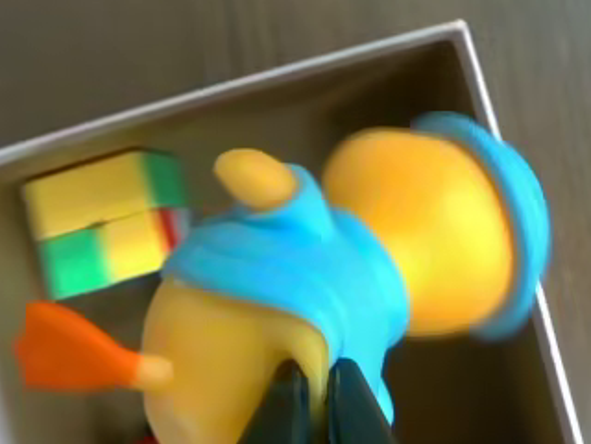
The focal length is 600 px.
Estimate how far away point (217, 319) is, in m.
0.104
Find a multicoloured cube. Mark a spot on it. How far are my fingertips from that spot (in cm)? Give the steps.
Where the fingertips would meet: pixel (318, 391), depth ≈ 9.5 cm
Multicoloured cube: pixel (106, 206), depth ≈ 24.1 cm
Ahead = object depth - fingertip depth = 24.1 - 9.5 = 14.6 cm
Right of the fingertips ≈ -8.7 cm
Down from the fingertips ≈ -2.3 cm
Distance = √(ahead² + right² + down²) = √(14.6² + (-8.7)² + (-2.3)²) = 17.2 cm
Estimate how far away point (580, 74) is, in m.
0.277
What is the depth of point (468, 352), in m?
0.278
